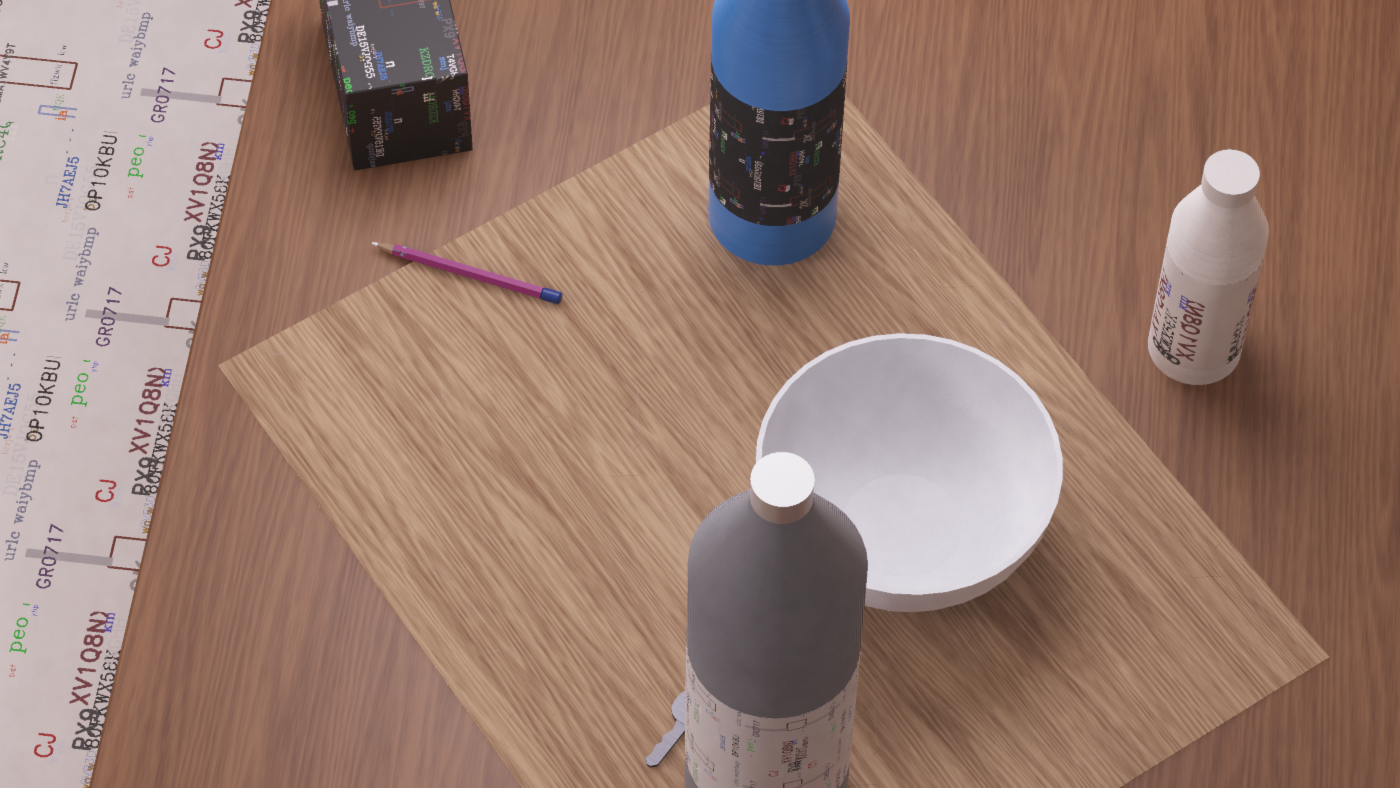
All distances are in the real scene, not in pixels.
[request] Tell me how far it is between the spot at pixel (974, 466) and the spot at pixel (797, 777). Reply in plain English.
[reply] 0.27m or so.
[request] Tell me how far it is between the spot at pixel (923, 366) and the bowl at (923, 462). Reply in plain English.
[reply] 0.06m or so.
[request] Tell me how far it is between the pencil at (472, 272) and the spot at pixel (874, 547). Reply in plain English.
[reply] 0.29m or so.
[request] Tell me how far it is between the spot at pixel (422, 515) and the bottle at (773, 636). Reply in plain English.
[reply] 0.37m or so.
